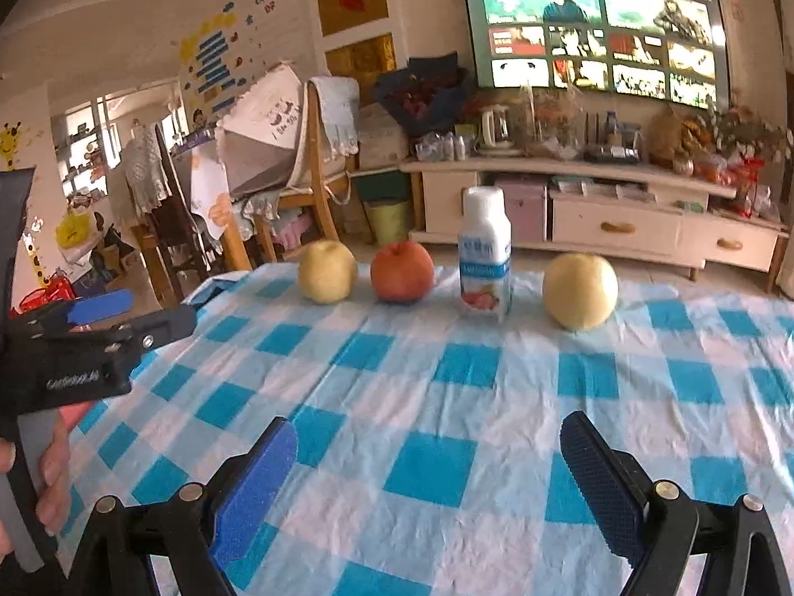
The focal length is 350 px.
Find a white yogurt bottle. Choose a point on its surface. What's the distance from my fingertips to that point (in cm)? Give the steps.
Where the fingertips would meet: pixel (430, 418), depth ≈ 12.9 cm
White yogurt bottle: pixel (485, 257), depth ≈ 32.7 cm
Forward = object depth - fingertip depth = 32.7 - 12.9 = 19.8 cm
Right of the fingertips ≈ 5.5 cm
Down from the fingertips ≈ -10.0 cm
Distance = sqrt(forward^2 + right^2 + down^2) = sqrt(19.8^2 + 5.5^2 + (-10.0)^2) = 22.9 cm
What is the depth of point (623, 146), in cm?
118.8
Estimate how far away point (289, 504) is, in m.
0.211
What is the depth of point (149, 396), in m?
0.316
